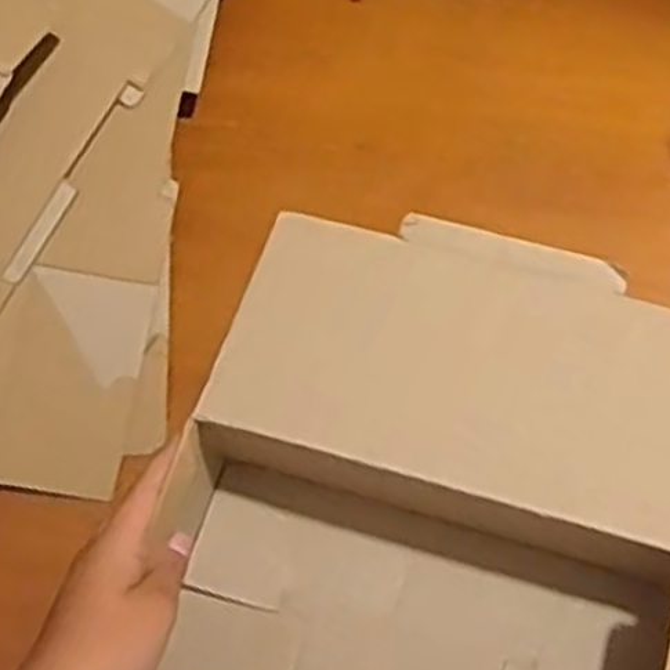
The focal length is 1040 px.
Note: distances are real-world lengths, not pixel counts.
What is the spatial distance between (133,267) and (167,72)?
130 millimetres

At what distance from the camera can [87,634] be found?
46.7 centimetres

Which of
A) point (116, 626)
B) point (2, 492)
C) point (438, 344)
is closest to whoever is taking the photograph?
point (116, 626)

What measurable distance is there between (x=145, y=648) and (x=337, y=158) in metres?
0.35

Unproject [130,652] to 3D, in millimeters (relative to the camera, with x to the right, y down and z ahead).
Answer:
(-93, 145, 476)

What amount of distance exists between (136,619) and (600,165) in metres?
0.42

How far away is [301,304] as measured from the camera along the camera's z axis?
0.57 meters

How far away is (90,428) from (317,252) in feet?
0.59

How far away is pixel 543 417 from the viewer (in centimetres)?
54.0

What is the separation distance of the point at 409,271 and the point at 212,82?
22.5 cm

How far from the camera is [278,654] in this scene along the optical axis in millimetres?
571

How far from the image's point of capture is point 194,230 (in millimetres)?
666

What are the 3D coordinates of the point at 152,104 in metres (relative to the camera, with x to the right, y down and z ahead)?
(-0.117, -0.148, 0.669)

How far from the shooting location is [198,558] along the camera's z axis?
23.26 inches

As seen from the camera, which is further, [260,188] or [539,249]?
[260,188]

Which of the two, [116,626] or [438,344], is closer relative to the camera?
[116,626]

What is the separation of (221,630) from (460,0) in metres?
0.46

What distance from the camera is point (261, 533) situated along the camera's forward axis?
0.60 meters

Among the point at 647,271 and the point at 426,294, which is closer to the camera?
the point at 426,294

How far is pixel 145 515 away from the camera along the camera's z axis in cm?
50.7

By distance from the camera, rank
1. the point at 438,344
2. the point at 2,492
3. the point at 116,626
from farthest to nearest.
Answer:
the point at 2,492 > the point at 438,344 > the point at 116,626

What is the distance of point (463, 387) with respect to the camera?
1.802 ft

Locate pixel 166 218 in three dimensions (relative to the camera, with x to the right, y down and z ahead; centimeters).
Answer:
(-10.7, -7.4, 66.4)
